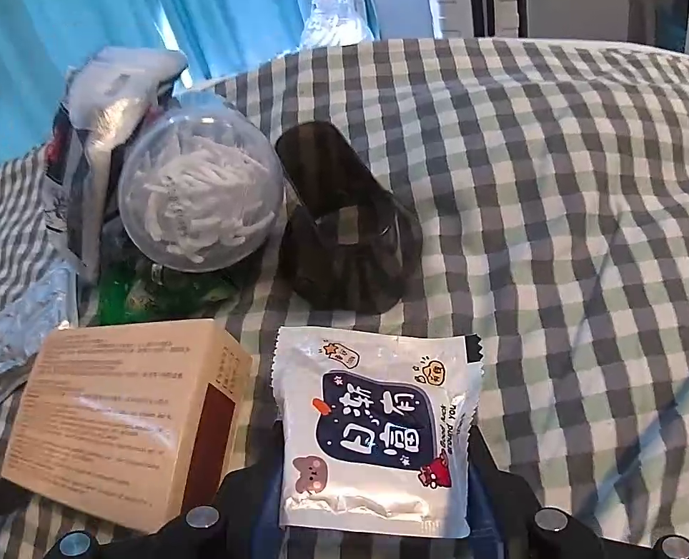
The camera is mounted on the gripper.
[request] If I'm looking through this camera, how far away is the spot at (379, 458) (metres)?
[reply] approximately 0.096 metres
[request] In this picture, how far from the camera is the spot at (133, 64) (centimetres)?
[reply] approximately 15.9 centimetres
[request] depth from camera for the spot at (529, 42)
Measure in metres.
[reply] approximately 0.238 metres
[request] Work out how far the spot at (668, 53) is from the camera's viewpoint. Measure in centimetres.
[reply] approximately 22.8 centimetres
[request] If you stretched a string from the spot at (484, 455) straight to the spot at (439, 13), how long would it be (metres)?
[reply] approximately 1.449 metres
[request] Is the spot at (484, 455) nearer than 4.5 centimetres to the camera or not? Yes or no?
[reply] no
